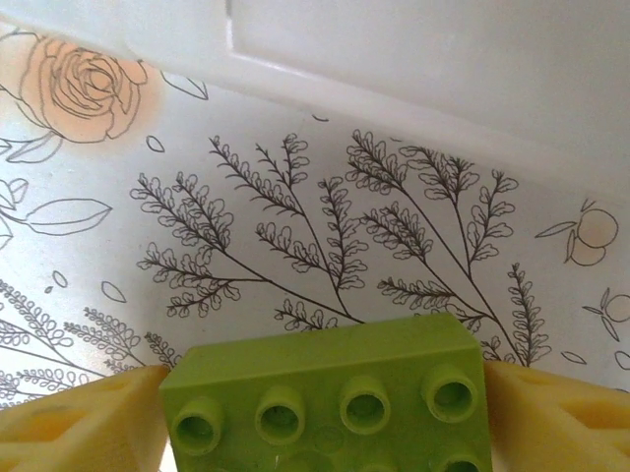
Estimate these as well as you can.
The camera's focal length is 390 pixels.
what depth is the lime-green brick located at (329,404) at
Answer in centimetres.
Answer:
7.3 cm
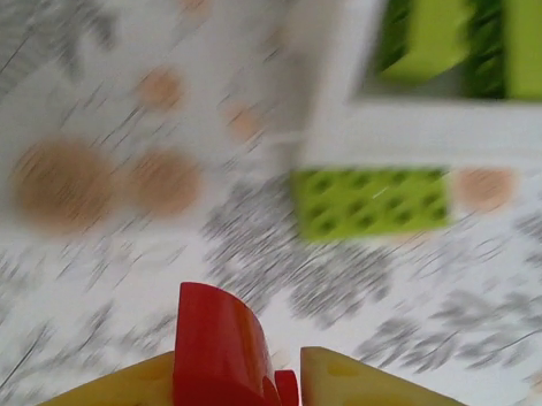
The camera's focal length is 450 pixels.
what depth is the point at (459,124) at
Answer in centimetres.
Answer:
16.8 cm
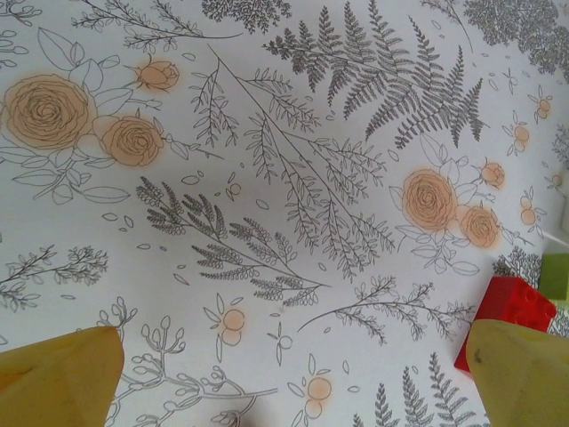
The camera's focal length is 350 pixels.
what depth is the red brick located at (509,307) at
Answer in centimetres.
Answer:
19.8 cm
